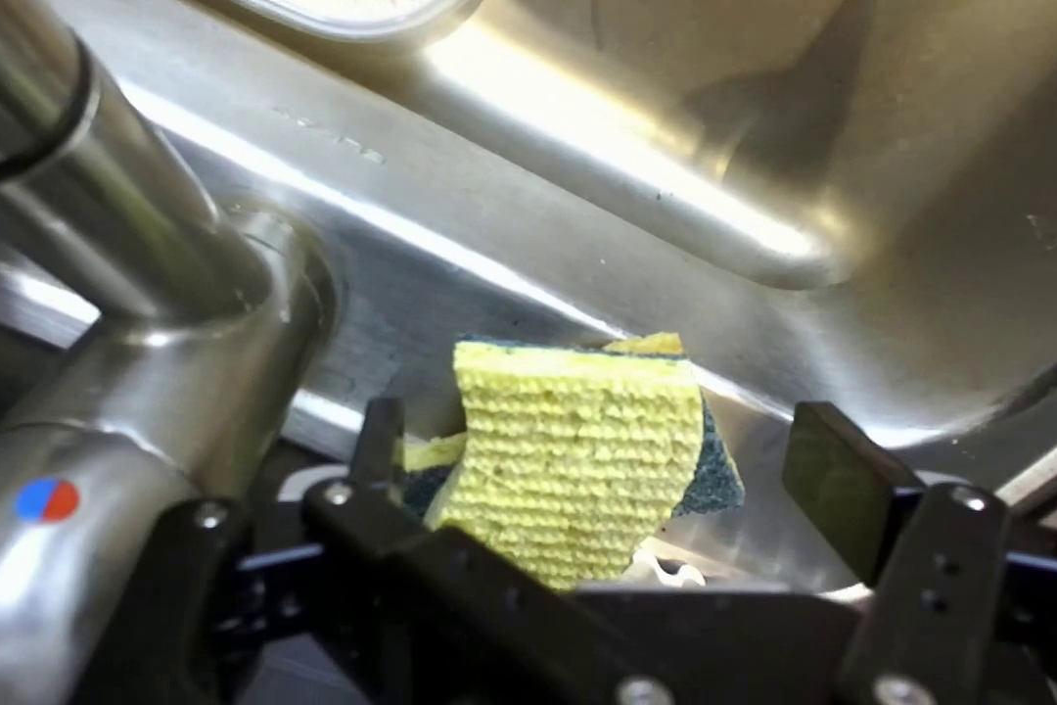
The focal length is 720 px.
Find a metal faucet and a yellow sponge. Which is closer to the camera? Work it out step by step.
Metal faucet: at (163, 344), depth ~ 15.8 cm
Yellow sponge: at (582, 445), depth ~ 20.5 cm
Comparison: 15.8 < 20.5
Closer to the camera: metal faucet
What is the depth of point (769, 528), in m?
0.277
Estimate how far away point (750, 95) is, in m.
0.305
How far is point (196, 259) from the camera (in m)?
0.152
